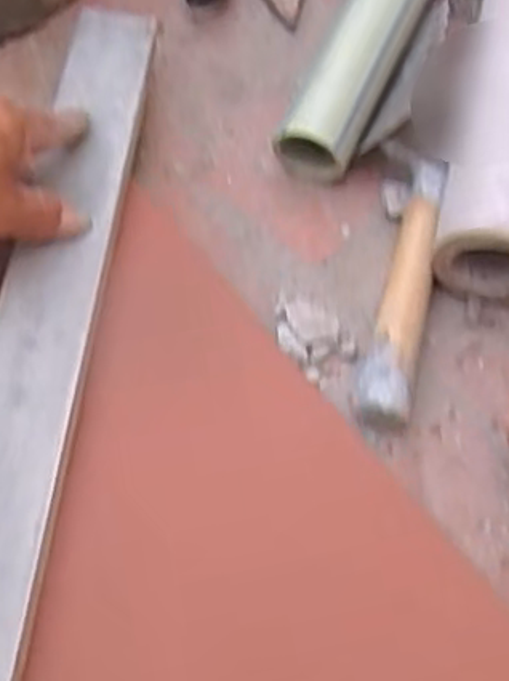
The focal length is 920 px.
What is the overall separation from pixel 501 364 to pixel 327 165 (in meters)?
0.168

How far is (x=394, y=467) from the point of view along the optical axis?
514 mm

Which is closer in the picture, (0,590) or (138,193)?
(0,590)

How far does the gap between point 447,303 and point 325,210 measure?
101 mm

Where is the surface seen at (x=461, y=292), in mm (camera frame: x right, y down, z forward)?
(128, -30, 562)

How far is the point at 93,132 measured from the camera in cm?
54.1

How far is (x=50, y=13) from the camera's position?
66.1 centimetres

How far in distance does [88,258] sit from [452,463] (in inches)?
9.17

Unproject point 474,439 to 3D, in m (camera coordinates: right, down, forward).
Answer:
(0.127, 0.057, 0.525)

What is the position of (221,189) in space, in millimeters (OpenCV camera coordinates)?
(-21, -99, 601)

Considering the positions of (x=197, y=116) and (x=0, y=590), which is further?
(x=197, y=116)

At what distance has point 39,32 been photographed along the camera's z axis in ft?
2.158

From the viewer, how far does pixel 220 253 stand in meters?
0.578

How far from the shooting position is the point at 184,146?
0.613 meters

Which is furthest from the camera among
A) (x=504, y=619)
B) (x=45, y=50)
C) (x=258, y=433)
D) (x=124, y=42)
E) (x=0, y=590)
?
(x=45, y=50)

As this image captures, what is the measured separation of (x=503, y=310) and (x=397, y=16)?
0.218 metres

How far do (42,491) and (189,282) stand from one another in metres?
0.173

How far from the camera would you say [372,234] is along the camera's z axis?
582 mm

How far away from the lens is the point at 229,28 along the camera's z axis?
2.241ft

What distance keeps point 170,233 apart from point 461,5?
326 mm

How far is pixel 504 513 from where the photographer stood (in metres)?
0.505

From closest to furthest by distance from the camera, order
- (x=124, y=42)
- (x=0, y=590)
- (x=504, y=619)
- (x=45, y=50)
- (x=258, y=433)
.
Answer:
(x=0, y=590) < (x=504, y=619) < (x=258, y=433) < (x=124, y=42) < (x=45, y=50)

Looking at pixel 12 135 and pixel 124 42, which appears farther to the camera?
pixel 124 42
